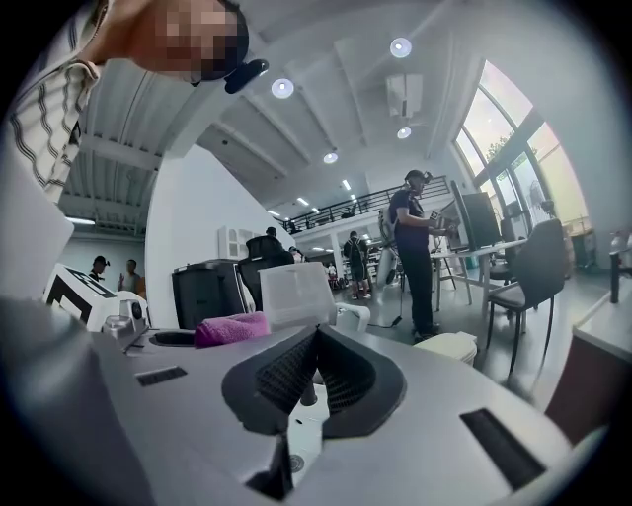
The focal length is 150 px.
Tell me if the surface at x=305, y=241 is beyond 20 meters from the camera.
No
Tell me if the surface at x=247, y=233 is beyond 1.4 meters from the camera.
Yes
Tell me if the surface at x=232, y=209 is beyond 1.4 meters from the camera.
Yes
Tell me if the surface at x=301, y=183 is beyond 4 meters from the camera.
Yes
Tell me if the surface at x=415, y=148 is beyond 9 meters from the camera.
No
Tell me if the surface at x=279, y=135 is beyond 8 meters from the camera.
No
